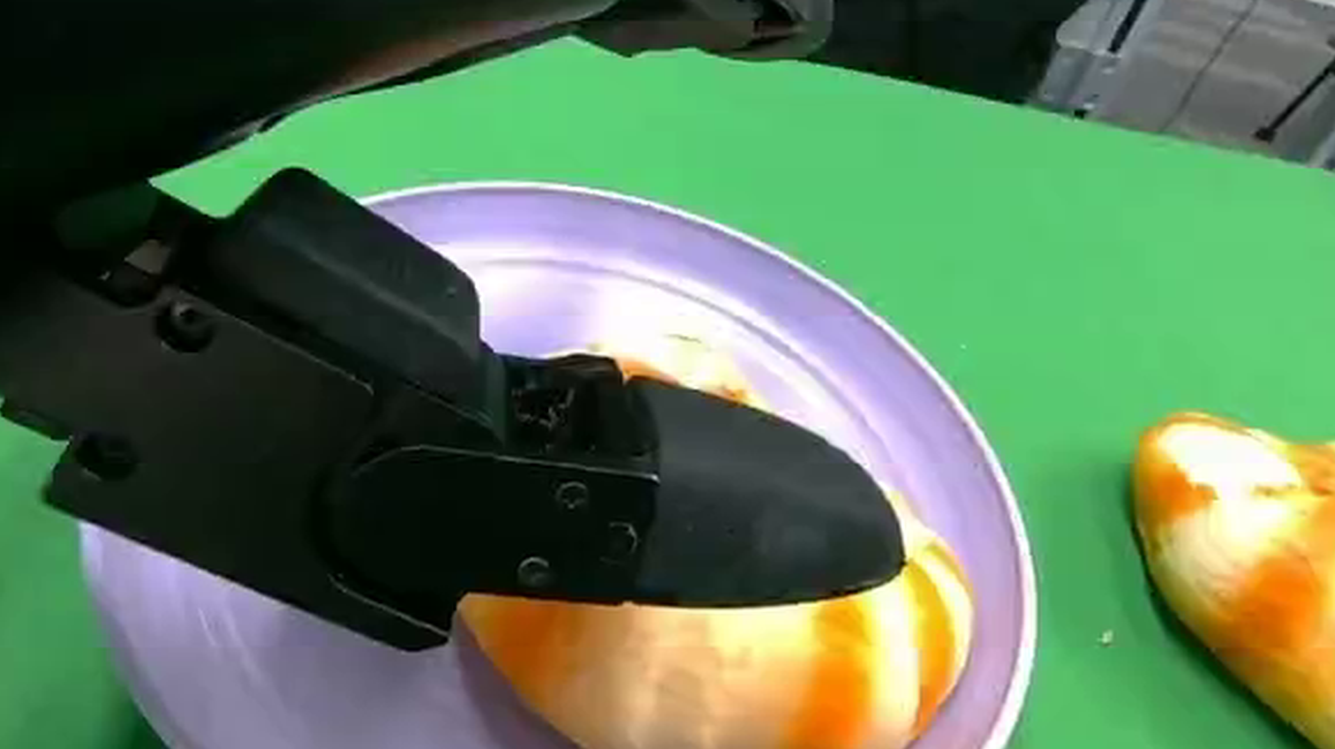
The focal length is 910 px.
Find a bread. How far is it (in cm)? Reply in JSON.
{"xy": [808, 692], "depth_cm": 14.9}
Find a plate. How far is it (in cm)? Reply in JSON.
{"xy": [264, 697], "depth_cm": 15.5}
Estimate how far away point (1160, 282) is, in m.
0.374
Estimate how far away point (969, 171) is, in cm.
42.7
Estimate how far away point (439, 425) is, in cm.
9.3
